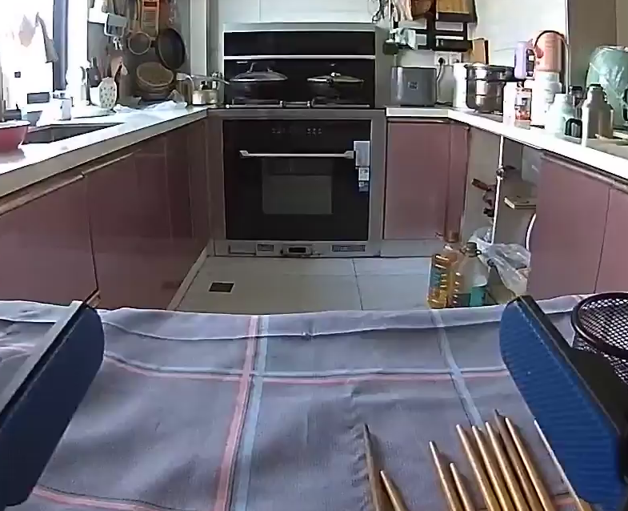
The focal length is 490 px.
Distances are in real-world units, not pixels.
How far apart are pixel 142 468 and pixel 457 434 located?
0.212 metres

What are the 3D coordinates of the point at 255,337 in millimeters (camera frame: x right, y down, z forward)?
(-53, 76, 448)

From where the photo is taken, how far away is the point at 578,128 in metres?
1.332

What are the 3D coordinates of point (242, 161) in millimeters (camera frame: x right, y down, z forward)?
(-364, -477, 2470)

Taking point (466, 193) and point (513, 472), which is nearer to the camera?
point (513, 472)

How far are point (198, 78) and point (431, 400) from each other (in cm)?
269.5

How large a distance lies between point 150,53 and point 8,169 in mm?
2146

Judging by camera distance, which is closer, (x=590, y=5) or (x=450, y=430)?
(x=450, y=430)

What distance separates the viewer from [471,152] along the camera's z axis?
2186 millimetres

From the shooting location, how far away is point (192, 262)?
229.5 centimetres

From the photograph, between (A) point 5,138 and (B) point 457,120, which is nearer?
(A) point 5,138

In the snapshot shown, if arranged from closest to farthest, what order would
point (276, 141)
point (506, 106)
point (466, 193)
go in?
1. point (506, 106)
2. point (466, 193)
3. point (276, 141)

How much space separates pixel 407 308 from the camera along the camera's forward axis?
211.6 cm

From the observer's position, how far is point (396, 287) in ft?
7.587

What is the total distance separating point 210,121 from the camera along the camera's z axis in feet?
7.876

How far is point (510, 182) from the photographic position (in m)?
1.788

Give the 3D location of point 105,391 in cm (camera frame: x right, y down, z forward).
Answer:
(-16.0, 11.2, 35.2)

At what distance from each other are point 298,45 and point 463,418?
106.04 inches

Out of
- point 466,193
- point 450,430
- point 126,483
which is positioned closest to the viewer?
point 126,483

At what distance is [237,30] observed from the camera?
267.1 cm

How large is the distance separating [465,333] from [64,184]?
2.994 feet

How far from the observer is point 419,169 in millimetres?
2477

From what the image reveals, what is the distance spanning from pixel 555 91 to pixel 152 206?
158.5 cm
